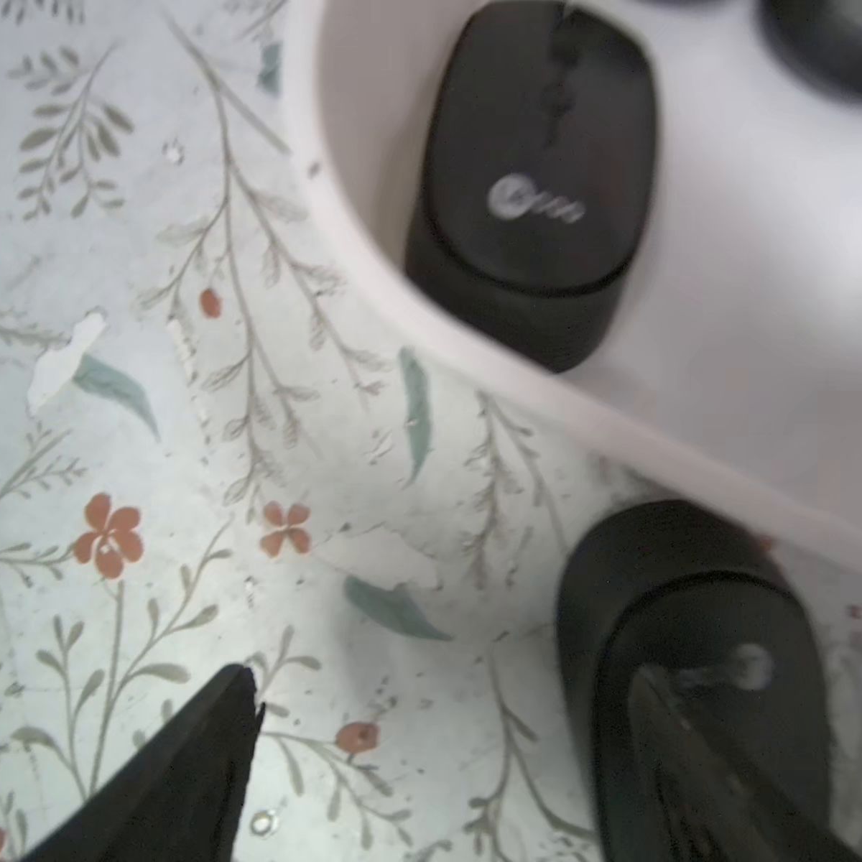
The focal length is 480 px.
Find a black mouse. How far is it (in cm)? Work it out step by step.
Location: (538, 166)
Endpoints: (424, 156), (647, 207)
Size in the image = sqrt((647 - 424)^2 + (207 - 156)^2) = 229 px
Real size ≈ 5.4 cm
Depth = focal length * real size / size in the image = 480 * 5.4 / 229 = 11.3 cm
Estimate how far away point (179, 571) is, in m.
0.129
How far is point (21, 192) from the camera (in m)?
0.137
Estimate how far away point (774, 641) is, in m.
0.106
